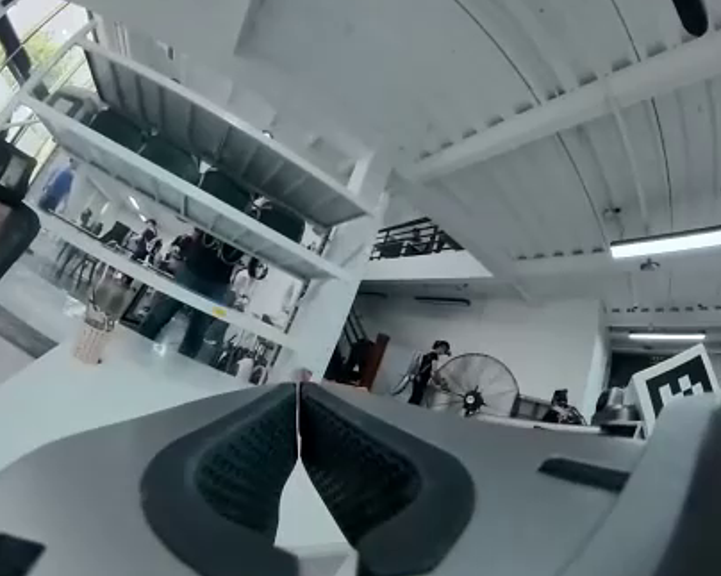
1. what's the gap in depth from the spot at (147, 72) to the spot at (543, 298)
3782 millimetres.
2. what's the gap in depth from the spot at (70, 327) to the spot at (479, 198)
2050 millimetres.
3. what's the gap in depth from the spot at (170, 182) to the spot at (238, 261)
832 millimetres.
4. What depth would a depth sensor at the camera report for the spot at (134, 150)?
963 millimetres.
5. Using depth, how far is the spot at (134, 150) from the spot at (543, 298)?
5824 millimetres.
